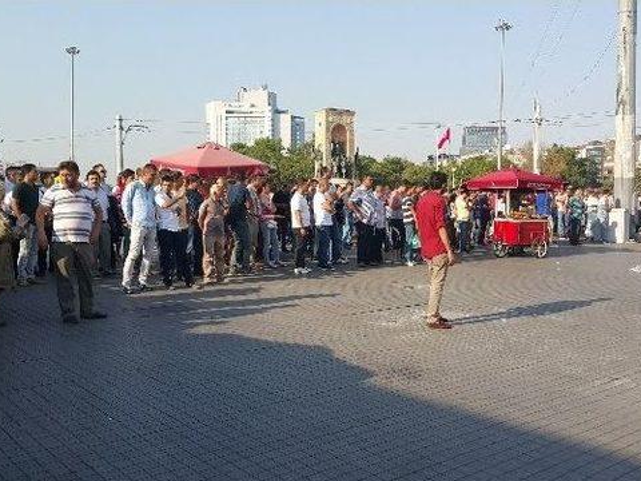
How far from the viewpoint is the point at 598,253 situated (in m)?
19.9

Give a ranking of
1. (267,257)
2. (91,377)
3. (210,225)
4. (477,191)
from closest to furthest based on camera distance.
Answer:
(91,377), (210,225), (267,257), (477,191)

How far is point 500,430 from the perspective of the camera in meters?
5.46

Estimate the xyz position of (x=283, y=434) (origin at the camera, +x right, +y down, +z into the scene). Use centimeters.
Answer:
(-26, 137, 524)

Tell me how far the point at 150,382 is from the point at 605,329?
565cm

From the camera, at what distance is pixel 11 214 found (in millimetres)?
12060

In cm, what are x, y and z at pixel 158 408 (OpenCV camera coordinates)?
(-127, 131, 583)

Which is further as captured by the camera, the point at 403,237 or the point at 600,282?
the point at 403,237

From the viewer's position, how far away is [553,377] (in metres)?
6.95

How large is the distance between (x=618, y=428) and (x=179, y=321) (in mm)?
5514

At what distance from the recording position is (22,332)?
28.3 feet

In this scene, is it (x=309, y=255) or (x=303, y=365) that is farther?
(x=309, y=255)

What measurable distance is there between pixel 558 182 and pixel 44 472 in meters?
18.4

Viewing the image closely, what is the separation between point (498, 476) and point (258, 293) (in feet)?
24.5

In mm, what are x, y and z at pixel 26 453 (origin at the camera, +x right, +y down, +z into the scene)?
(-1897, 1372, 4815)

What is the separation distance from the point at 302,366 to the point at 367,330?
1.91 m

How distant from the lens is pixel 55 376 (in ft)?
22.0

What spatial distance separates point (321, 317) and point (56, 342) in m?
3.31

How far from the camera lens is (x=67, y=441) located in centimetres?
504

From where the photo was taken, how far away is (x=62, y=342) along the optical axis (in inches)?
319

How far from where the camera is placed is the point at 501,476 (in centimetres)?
461

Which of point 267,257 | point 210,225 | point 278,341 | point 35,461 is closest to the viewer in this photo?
point 35,461

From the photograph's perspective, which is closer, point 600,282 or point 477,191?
point 600,282
